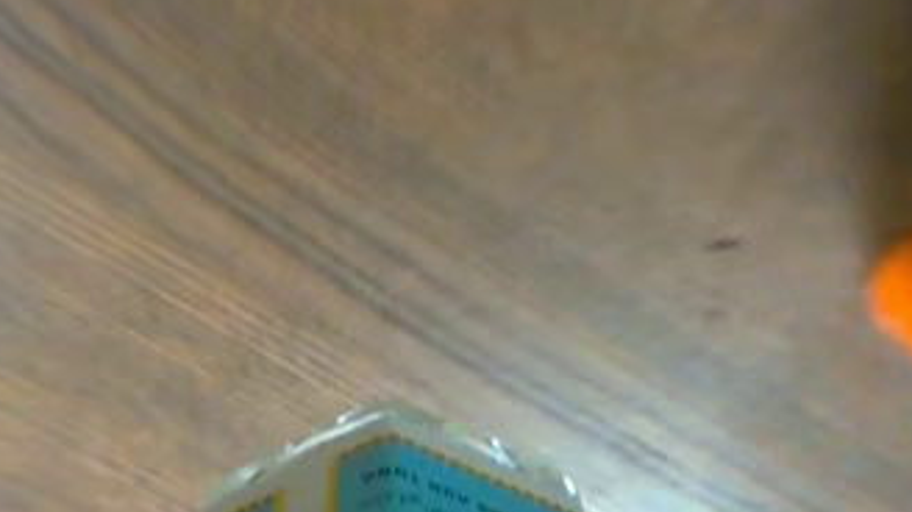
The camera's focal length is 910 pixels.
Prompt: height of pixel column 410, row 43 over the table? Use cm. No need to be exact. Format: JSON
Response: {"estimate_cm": 0}

